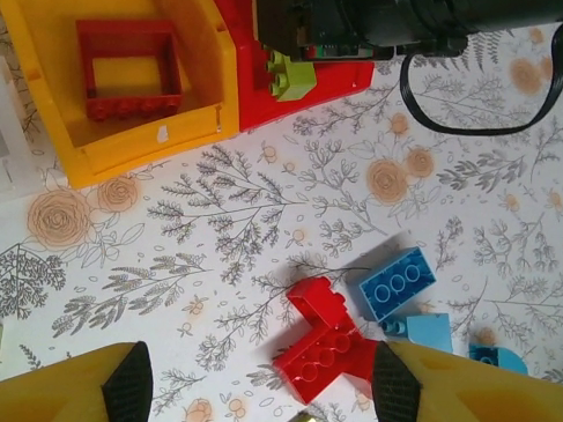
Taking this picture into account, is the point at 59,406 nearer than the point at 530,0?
Yes

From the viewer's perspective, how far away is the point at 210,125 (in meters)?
0.304

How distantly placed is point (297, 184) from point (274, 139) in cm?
4.1

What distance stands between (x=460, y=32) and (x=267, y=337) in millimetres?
233

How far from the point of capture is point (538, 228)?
0.446 m

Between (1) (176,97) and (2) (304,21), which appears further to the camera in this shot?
(1) (176,97)

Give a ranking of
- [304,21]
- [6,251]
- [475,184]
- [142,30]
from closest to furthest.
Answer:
[304,21] → [6,251] → [142,30] → [475,184]

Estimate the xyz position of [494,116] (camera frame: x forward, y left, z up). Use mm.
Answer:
(452, -209, 94)

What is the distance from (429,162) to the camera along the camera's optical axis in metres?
0.413

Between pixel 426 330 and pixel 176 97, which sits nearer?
pixel 176 97

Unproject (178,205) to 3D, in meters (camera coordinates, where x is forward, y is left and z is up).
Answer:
(0.324, 0.075, 0.004)

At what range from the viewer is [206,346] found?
0.314 metres

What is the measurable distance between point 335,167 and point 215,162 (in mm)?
102

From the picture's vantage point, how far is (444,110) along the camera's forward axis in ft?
1.412

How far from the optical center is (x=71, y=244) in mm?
293

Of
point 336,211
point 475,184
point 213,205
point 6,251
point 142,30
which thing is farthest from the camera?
point 475,184

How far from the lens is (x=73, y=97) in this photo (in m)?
0.306

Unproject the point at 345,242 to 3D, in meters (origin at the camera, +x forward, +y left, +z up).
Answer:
(0.368, -0.051, -0.025)

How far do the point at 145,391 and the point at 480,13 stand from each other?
0.174m

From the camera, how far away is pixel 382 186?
15.36 inches

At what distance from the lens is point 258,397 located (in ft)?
1.055

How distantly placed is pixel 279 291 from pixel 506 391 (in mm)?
273

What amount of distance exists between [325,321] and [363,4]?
0.669 feet
